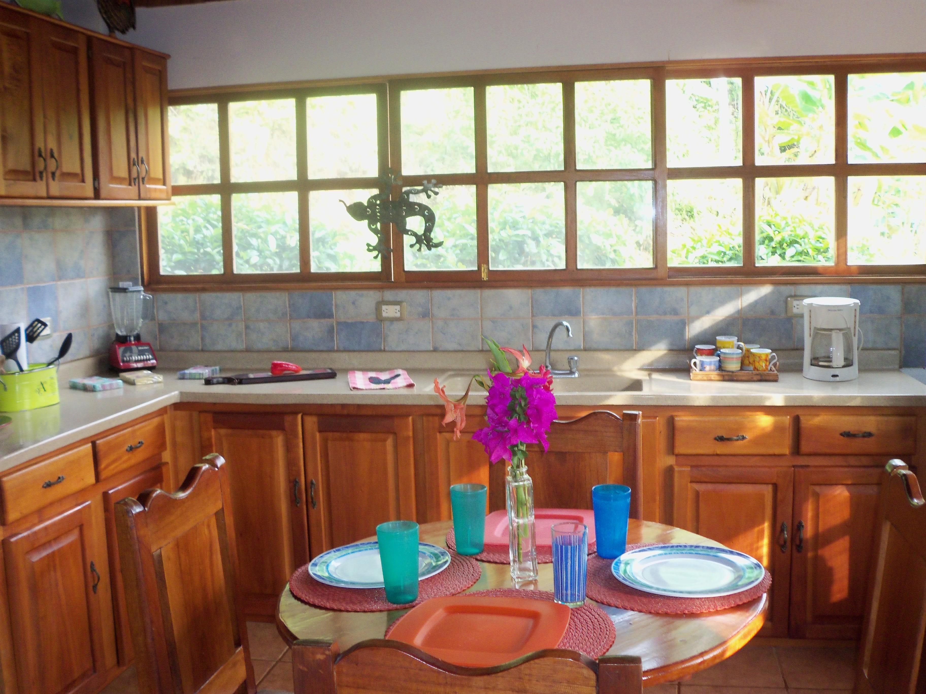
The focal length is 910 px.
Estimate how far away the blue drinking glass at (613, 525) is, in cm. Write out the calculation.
Edge pixels: (611, 483), (611, 558)
Real size ≈ 15.7 cm
Size in the image = 558 − 483 = 75 px
Depth = focal length × real size / size in the image = 910 × 15.7 / 75 = 190.5 cm
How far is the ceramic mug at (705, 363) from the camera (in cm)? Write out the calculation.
Edge pixels: (690, 363), (719, 363)
Real size ≈ 10.5 cm
Size in the image = 719 − 690 = 29 px
Depth = focal length × real size / size in the image = 910 × 10.5 / 29 = 329.5 cm
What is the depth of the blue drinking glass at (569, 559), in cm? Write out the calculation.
Edge pixels: (569, 521), (569, 607)
Real size ≈ 15.9 cm
Size in the image = 607 − 521 = 86 px
Depth = focal length × real size / size in the image = 910 × 15.9 / 86 = 168.2 cm
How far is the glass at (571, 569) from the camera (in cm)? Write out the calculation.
Edge pixels: (569, 521), (569, 607)
Real size ≈ 15.9 cm
Size in the image = 607 − 521 = 86 px
Depth = focal length × real size / size in the image = 910 × 15.9 / 86 = 168.2 cm
